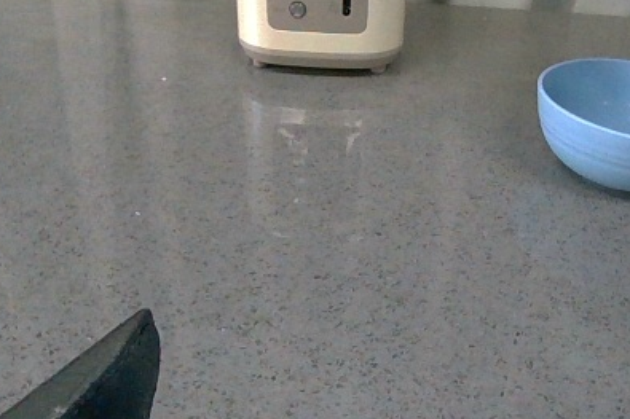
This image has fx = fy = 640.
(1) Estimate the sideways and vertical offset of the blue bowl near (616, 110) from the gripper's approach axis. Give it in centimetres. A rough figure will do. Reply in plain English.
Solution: Aligning the claw with the blue bowl near (616, 110) in gripper coordinates takes 19 cm right and 11 cm down.
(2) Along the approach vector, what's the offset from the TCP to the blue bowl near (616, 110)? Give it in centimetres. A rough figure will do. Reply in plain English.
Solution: To be level with the blue bowl near (616, 110), the gripper must still advance 37 cm.
